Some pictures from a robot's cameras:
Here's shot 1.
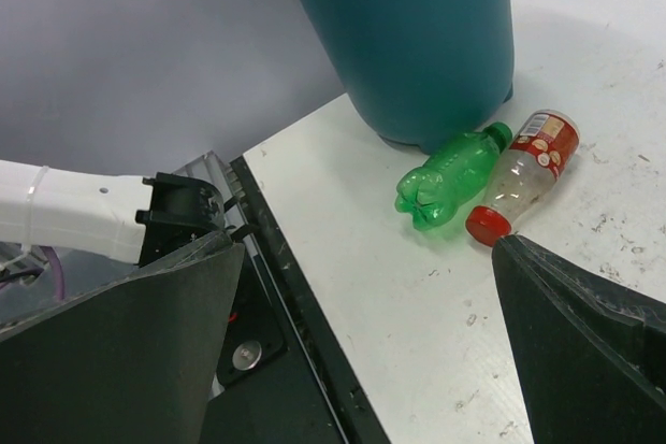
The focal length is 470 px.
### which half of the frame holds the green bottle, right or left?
right

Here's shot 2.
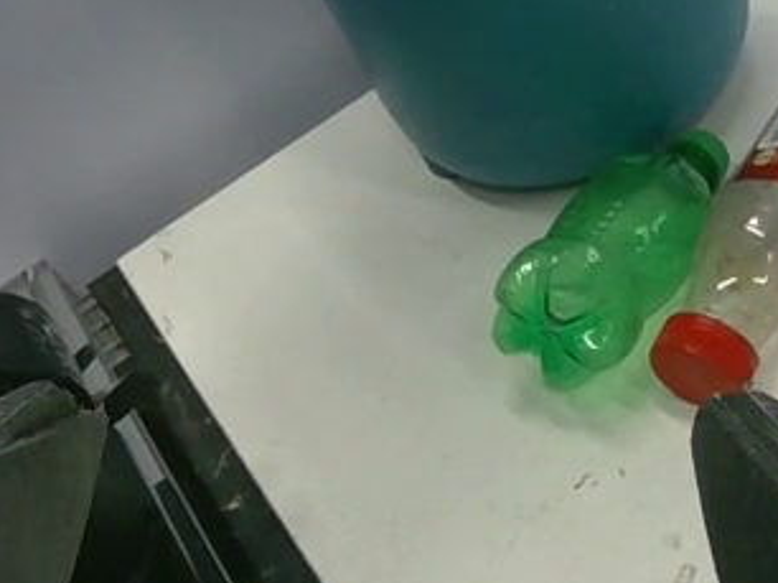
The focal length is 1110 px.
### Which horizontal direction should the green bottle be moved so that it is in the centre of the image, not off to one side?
left

